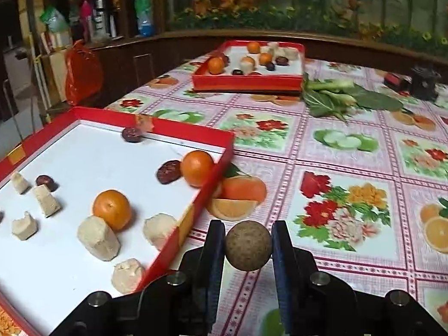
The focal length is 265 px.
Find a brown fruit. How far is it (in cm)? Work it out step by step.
Location: (248, 246)
Edge pixels: (248, 219), (248, 272)
Size in pixels = 272 - 219 = 53 px
Real size ~ 2.3 cm
Distance from the camera = focal length * real size / size in pixels = 265 * 2.3 / 53 = 11.5 cm
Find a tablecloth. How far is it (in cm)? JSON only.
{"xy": [358, 170], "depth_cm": 27.4}
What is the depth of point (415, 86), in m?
0.467
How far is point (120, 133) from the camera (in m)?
0.326
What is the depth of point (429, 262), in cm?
17.0
